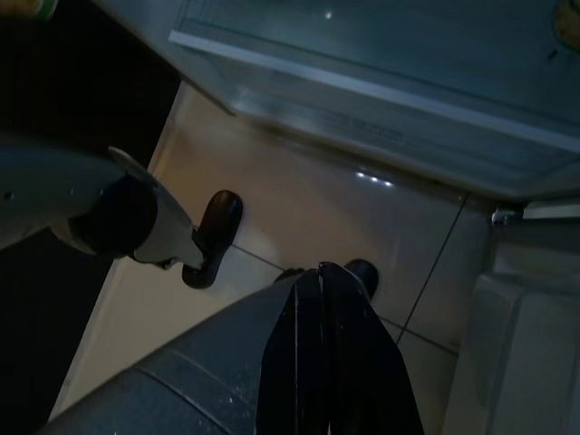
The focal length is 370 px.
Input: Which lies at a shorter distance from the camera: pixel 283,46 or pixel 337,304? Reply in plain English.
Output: Pretty sure it's pixel 337,304.
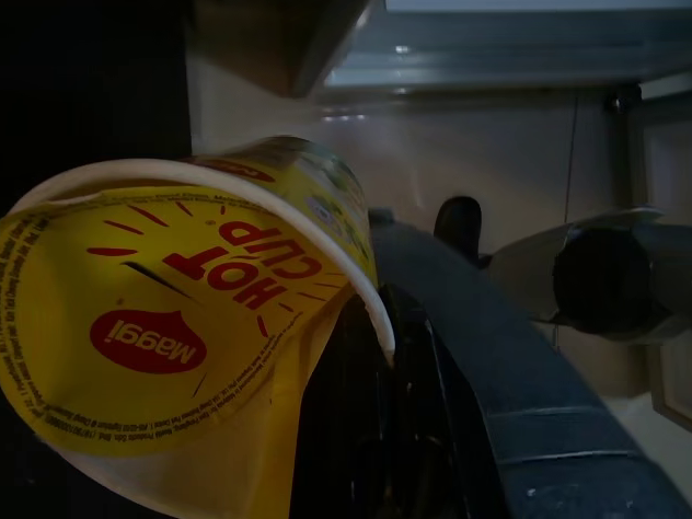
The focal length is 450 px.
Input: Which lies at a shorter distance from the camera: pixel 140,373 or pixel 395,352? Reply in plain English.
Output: Pretty sure it's pixel 395,352.
